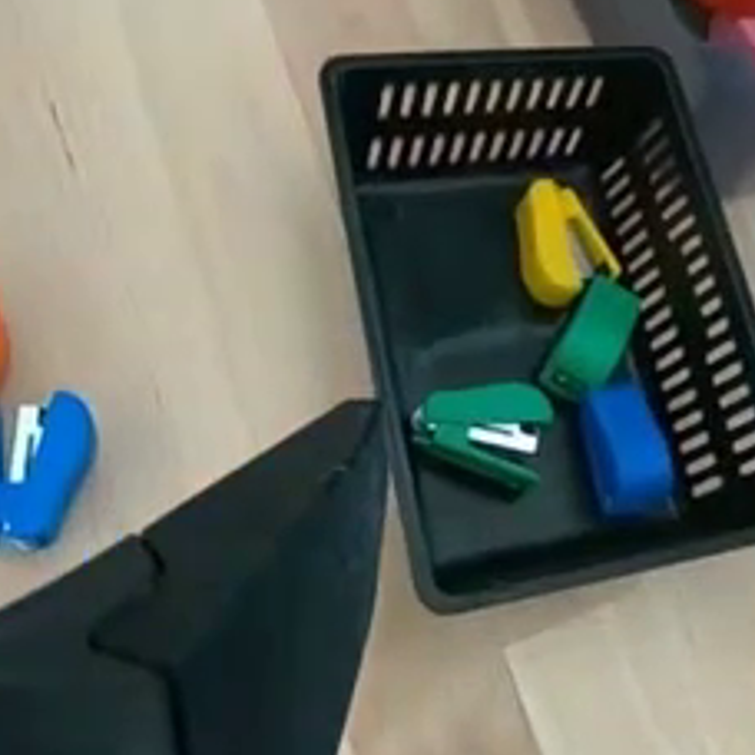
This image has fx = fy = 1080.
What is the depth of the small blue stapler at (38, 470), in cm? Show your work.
True span ~ 3.6 cm
Opposite edges: (38, 405), (38, 548)
Span in the image = 548 - 405 = 143 px
Distance from the camera = focal length * true span / span in the image = 1080 * 3.6 / 143 = 27.2 cm
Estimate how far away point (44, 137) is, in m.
0.33
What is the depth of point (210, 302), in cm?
31.9
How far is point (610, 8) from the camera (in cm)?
38.0
